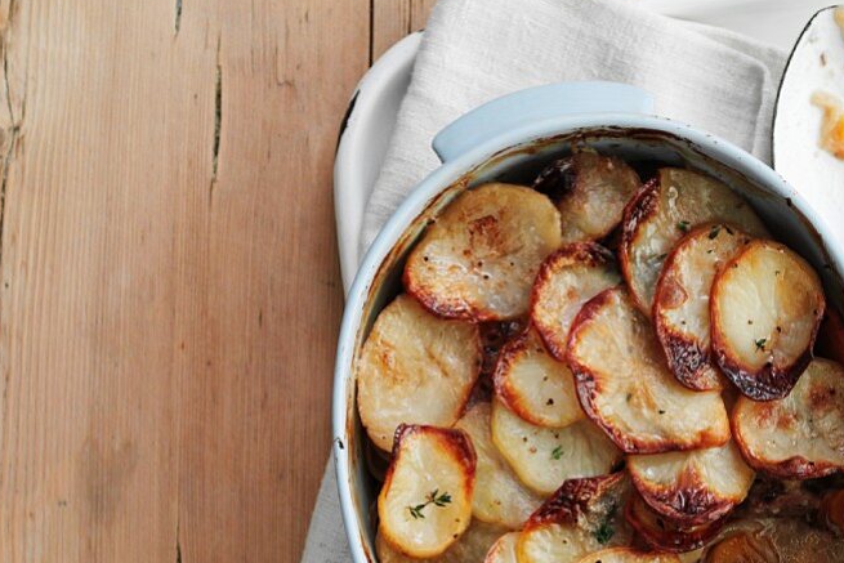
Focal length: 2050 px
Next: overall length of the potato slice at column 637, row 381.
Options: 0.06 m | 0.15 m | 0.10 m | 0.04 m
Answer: 0.06 m
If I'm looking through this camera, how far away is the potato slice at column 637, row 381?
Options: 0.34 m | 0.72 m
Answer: 0.72 m
